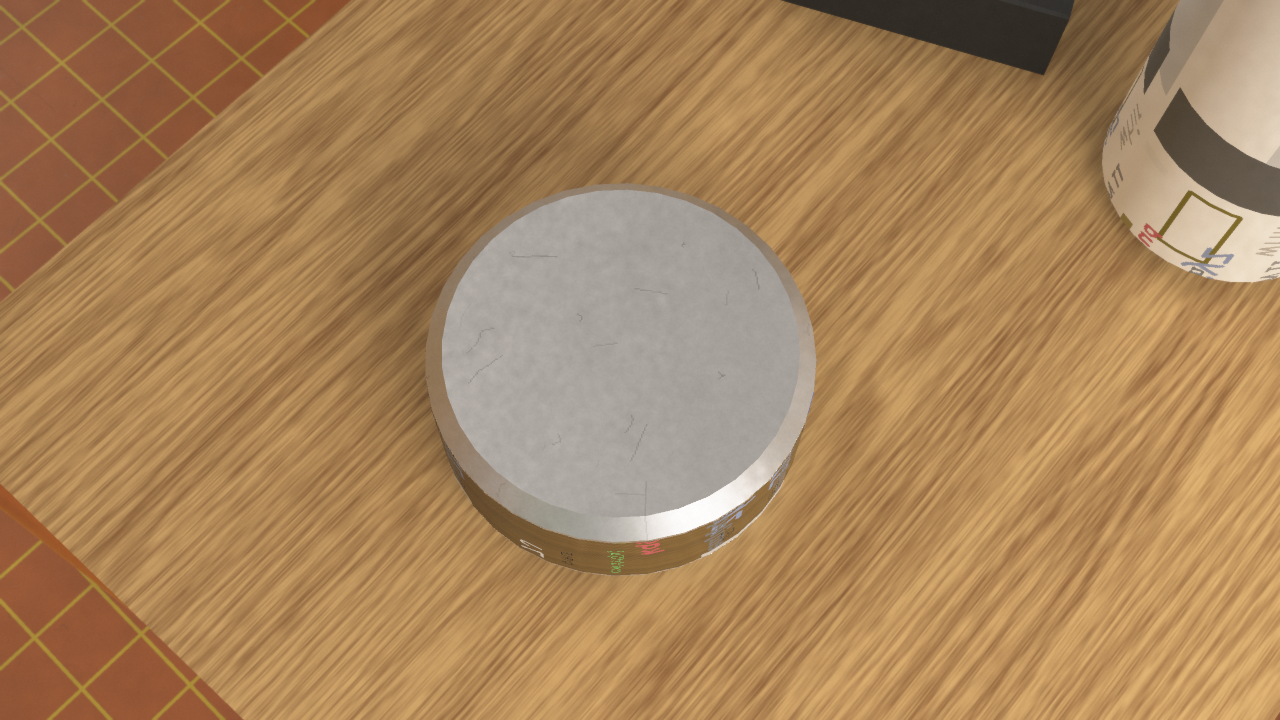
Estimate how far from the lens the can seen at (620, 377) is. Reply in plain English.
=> The camera is 12.3 inches from the can seen at (620, 377).
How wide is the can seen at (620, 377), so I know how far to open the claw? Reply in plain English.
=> Something like 3.3 inches.
